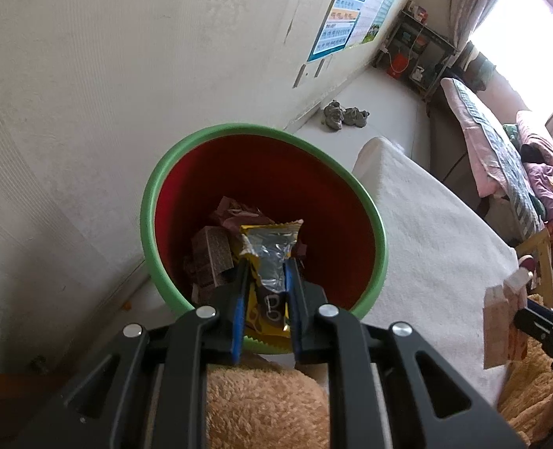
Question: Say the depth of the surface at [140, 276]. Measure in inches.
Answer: 21.6 in, roughly.

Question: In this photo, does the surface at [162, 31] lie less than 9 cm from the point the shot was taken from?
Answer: no

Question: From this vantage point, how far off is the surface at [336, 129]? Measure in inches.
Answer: Roughly 44.4 in from the viewpoint.

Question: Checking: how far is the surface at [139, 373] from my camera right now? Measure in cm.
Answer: It's about 5.4 cm away.

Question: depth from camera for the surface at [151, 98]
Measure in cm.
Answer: Approximately 25.2 cm.

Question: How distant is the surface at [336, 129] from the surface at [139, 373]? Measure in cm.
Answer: Approximately 124.1 cm.

